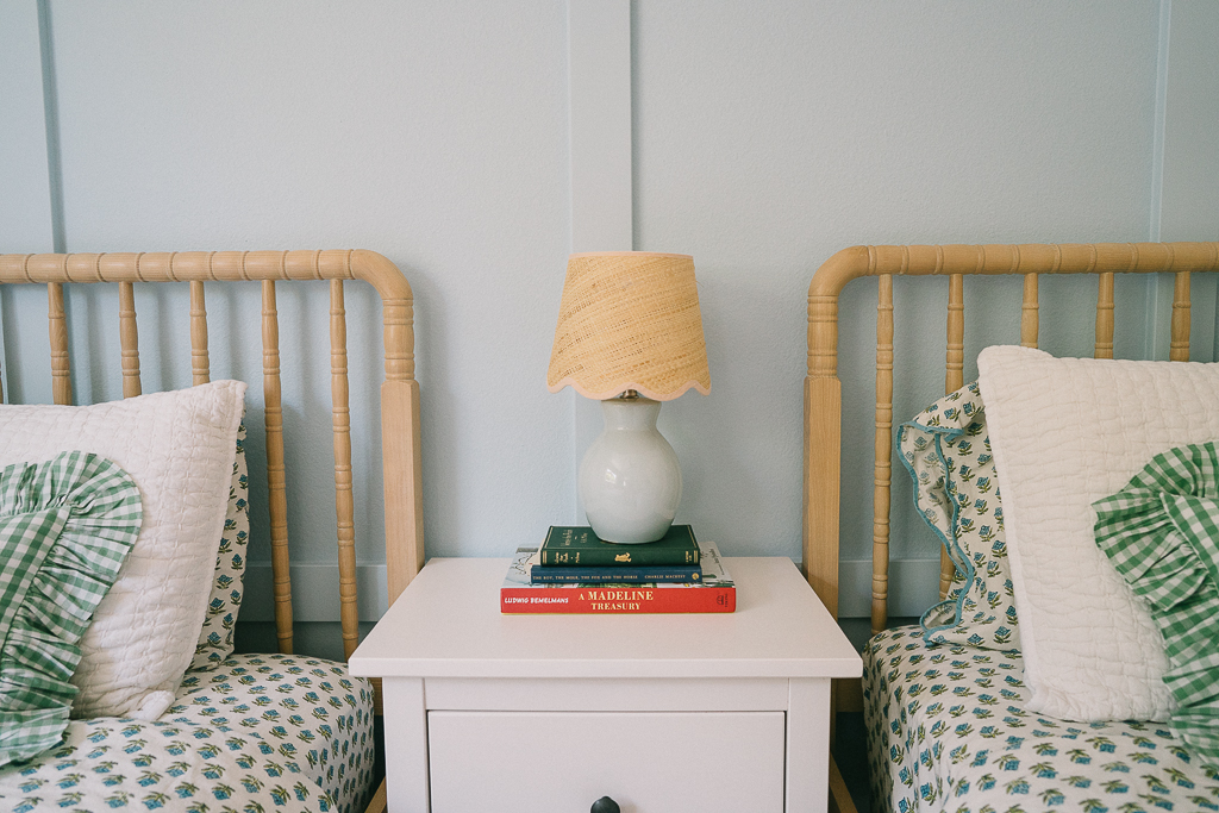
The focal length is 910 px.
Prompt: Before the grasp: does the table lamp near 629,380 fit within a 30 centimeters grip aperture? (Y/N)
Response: Y

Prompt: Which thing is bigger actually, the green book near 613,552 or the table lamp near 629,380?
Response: the table lamp

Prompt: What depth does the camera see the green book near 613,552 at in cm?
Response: about 113.4 centimeters

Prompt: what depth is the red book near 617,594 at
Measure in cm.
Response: about 111.5 centimeters

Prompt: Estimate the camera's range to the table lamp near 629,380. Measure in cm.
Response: about 106.4 centimeters

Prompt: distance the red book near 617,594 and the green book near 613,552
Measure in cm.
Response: about 5.2 centimeters

